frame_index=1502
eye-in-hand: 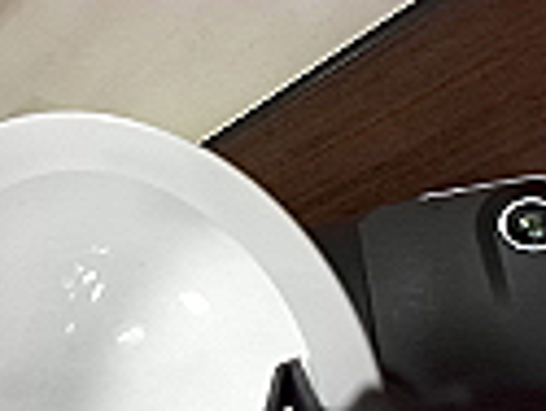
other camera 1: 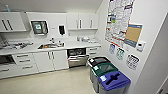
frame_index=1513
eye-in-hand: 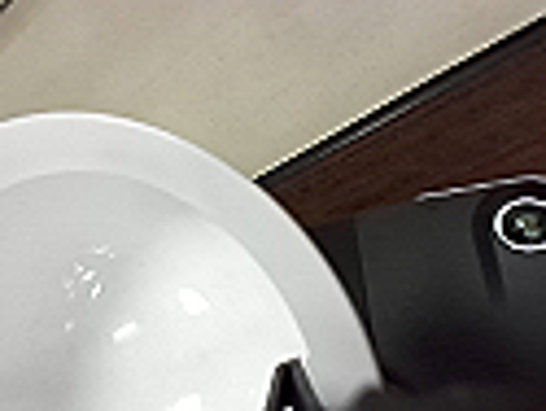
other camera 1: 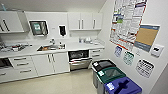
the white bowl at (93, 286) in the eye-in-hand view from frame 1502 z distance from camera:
16.9 cm
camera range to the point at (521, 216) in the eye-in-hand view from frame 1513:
40.0 cm
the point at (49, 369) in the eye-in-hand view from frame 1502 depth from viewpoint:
16.2 cm
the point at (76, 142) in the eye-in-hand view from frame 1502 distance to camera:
13.7 cm
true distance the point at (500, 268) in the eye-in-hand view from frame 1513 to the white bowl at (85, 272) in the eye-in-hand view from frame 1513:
38.6 cm
